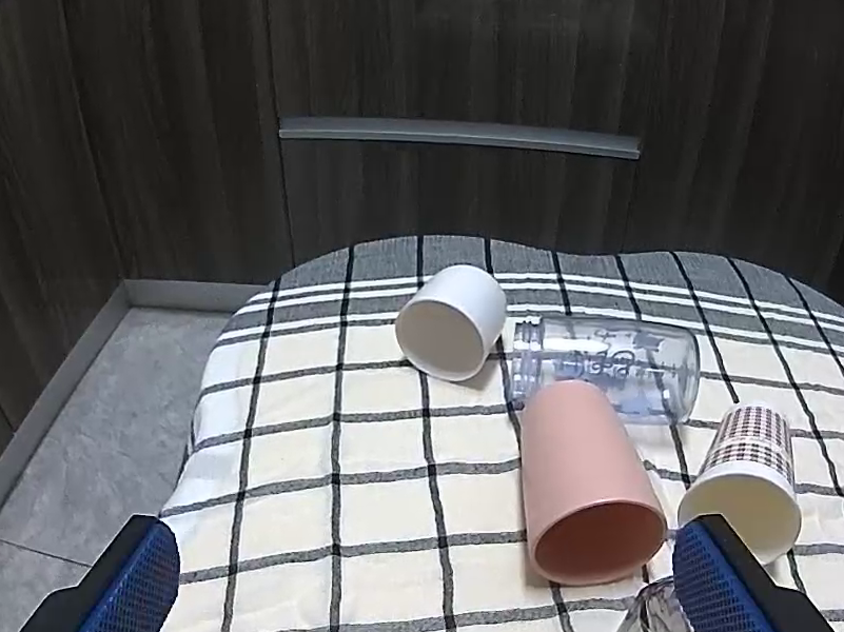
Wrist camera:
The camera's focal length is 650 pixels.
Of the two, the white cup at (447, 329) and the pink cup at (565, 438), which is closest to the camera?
The pink cup.
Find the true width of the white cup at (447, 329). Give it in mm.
85 millimetres.
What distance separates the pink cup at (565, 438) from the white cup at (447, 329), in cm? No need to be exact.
13 centimetres.
